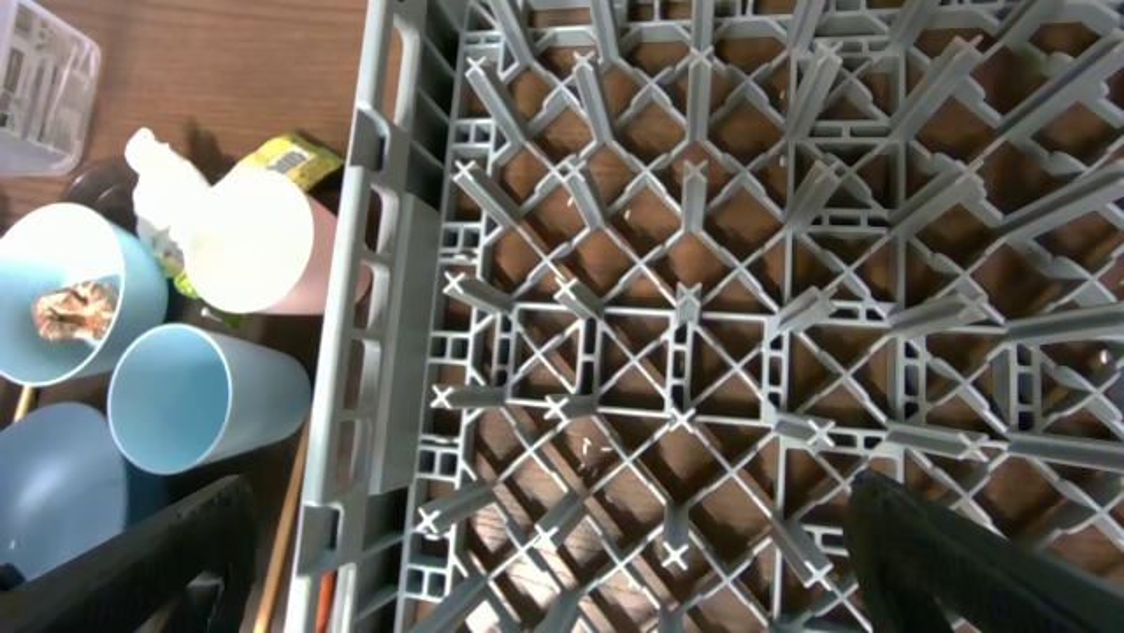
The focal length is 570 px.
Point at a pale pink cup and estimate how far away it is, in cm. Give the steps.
Position in the image: (259, 243)
Opposite edges: (250, 312), (268, 171)
Apparent size = √((268 - 250)² + (312 - 171)²) = 142 px
Actual size ≈ 7.5 cm
Distance = focal length × actual size / apparent size = 570 × 7.5 / 142 = 30.1 cm
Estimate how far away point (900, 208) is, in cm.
28.5
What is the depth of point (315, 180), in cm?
37.0
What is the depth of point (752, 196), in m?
0.320
